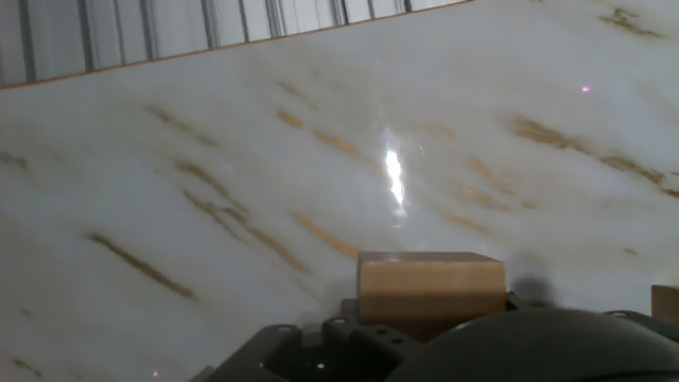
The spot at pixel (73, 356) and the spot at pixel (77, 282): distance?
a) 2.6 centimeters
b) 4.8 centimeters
b
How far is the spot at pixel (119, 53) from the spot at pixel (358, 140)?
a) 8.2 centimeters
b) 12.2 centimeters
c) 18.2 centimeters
c
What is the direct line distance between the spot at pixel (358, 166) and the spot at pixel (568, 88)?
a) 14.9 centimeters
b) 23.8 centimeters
a
